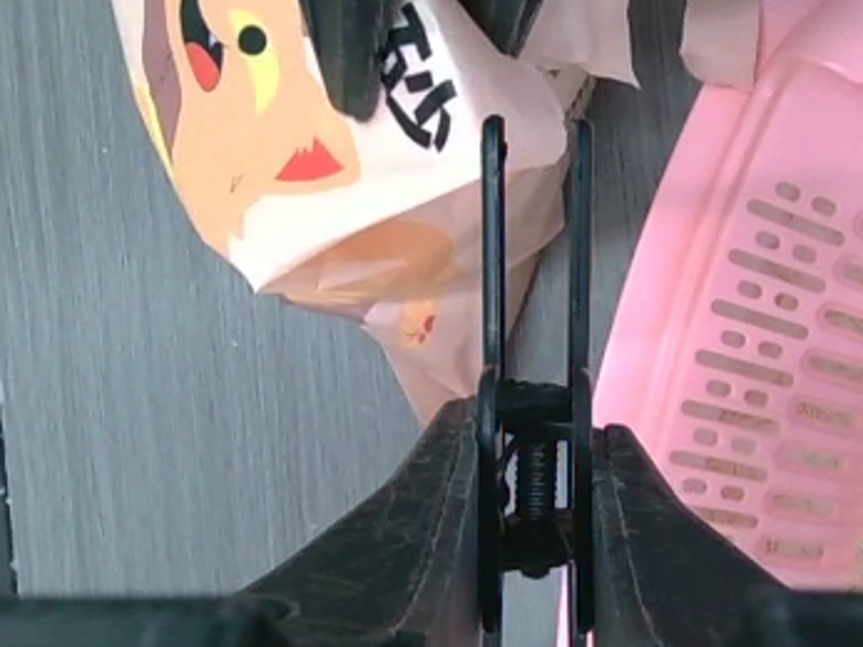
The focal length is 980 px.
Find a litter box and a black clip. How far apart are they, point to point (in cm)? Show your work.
Litter box: at (816, 190), depth ≈ 24.2 cm
Black clip: at (530, 533), depth ≈ 13.5 cm
Difference in the image plane ≈ 9.2 cm
Depth difference = 24.2 − 13.5 = 10.7 cm
Total distance = √(difference in the image plane² + depth difference²) = √(9.2² + 10.7²) = 14.1 cm
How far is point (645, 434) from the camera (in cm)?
25.2
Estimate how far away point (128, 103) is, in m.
0.378
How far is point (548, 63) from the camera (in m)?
0.227
